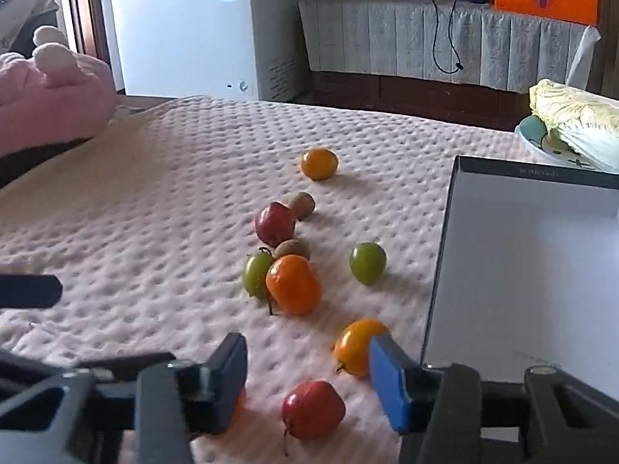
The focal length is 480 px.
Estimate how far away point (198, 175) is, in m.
0.519
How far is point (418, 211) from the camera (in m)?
0.428
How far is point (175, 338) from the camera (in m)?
0.305
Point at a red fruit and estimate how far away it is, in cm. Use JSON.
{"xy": [313, 408], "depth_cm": 22.4}
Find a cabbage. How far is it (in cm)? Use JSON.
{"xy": [599, 135], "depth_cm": 44.1}
